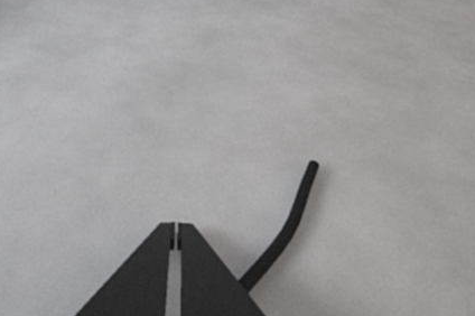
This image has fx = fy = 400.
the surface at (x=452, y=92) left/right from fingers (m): right 0.185
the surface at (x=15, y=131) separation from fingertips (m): 0.103
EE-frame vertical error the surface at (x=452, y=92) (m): up 0.044
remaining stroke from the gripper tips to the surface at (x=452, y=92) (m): 0.116
